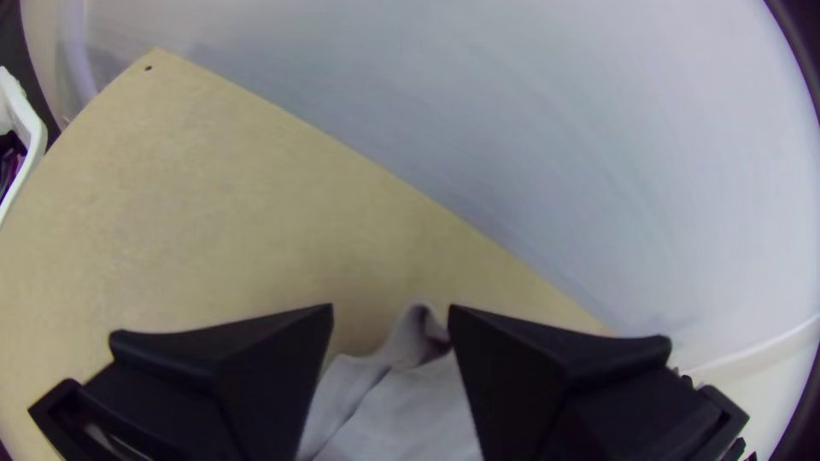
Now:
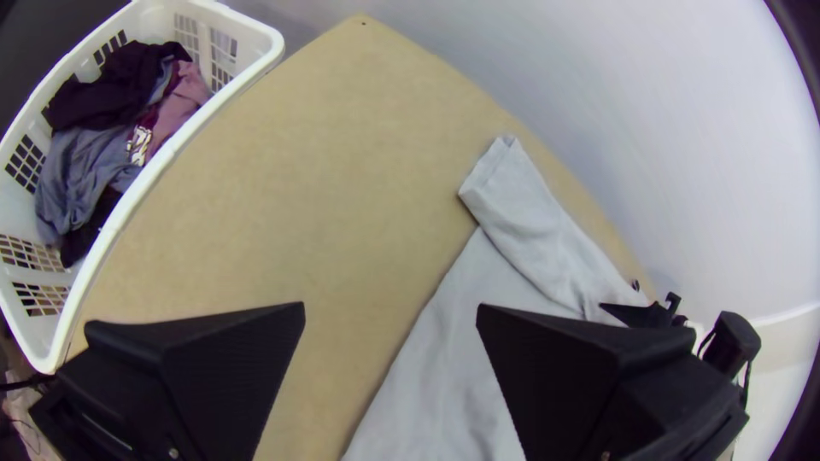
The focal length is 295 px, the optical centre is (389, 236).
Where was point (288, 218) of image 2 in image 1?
out of view
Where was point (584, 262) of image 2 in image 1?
hidden
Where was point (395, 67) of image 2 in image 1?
[167, 150]
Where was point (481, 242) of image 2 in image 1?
out of view
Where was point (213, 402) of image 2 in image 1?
on the gripper
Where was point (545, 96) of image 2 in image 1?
[501, 140]
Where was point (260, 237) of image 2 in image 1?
out of view
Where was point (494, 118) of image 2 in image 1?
[390, 215]
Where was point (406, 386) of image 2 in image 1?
out of view
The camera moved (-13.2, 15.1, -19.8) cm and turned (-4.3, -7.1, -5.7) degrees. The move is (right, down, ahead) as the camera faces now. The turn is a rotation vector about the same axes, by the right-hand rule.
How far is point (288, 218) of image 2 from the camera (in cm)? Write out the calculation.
In image 1: out of view, so can't triangulate
Depth: about 26.5 cm
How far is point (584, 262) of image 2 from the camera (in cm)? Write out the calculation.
In image 1: hidden, so can't triangulate
Depth: about 40.1 cm
